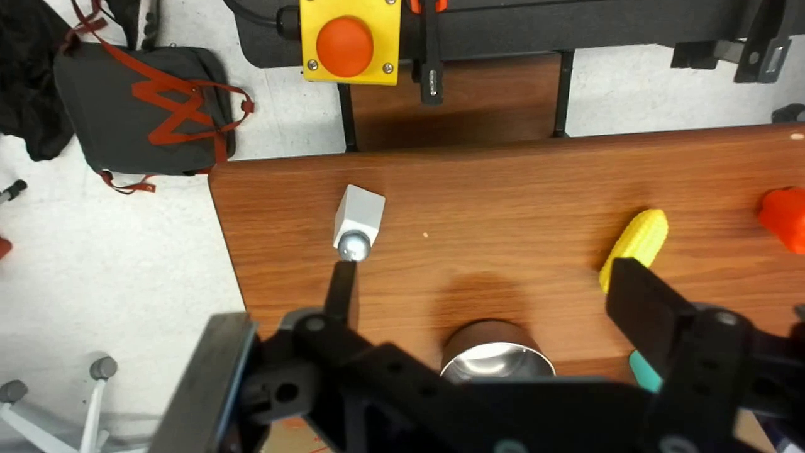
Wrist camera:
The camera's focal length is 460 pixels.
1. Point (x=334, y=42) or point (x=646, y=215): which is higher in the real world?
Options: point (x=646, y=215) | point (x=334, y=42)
point (x=334, y=42)
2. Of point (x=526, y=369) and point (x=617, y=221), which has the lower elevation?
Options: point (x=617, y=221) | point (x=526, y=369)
point (x=617, y=221)
